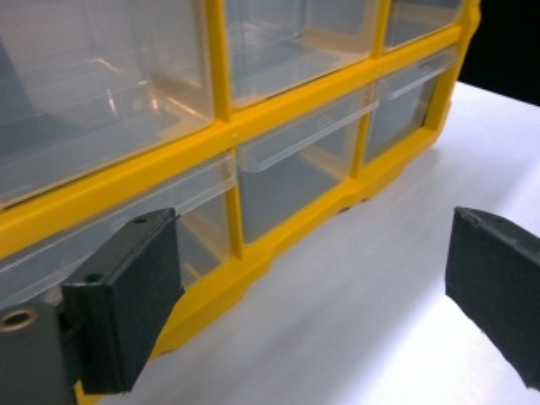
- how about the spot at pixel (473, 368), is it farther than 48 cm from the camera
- no
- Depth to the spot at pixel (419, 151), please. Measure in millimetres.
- 340 mm
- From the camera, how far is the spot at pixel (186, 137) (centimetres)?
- 16 cm
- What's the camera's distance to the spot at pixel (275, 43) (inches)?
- 7 in
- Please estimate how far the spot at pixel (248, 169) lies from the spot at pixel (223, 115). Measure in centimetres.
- 3 cm
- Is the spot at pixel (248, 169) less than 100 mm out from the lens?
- no
